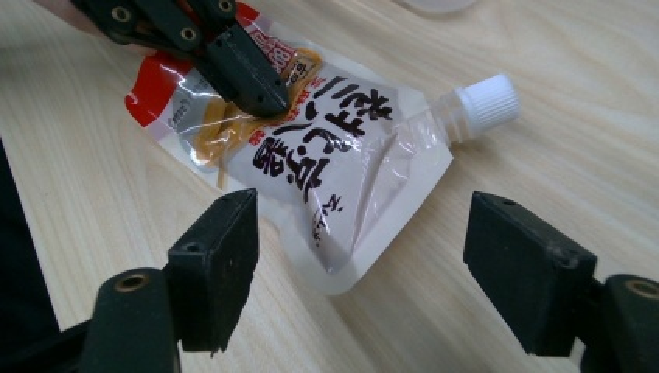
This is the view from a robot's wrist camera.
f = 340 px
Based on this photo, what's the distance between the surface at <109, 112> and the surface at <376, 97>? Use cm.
Around 16.4 cm.

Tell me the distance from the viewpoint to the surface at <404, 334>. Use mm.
Close to 116 mm.

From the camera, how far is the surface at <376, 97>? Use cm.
It's 13.9 cm away.

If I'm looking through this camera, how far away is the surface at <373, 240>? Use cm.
It's about 11.4 cm away.

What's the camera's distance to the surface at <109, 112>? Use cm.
Maybe 20.2 cm.

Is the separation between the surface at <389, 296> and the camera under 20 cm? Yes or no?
Yes

